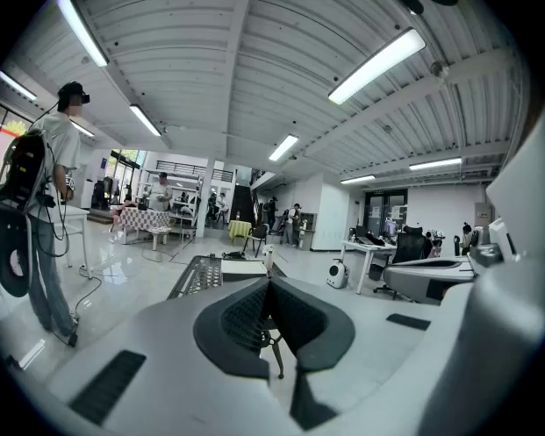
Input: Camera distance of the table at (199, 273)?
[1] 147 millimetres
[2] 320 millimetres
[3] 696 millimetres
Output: [3]
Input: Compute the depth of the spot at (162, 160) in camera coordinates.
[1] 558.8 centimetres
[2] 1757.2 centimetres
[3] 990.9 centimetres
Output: [1]
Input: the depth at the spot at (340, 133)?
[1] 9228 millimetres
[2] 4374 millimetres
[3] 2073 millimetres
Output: [3]
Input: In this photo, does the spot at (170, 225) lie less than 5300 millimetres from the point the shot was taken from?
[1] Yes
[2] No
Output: [1]
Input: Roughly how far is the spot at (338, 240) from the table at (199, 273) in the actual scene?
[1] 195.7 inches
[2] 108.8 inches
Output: [1]
